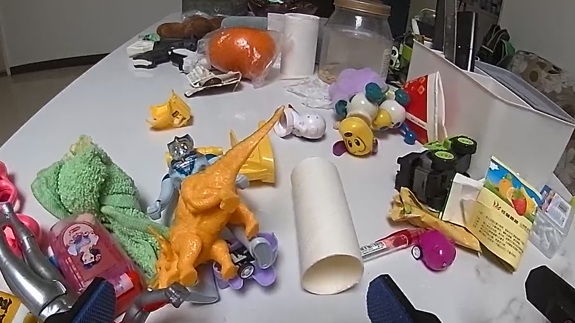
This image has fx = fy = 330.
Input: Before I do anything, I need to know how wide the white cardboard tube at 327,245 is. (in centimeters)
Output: approximately 3.6 centimetres
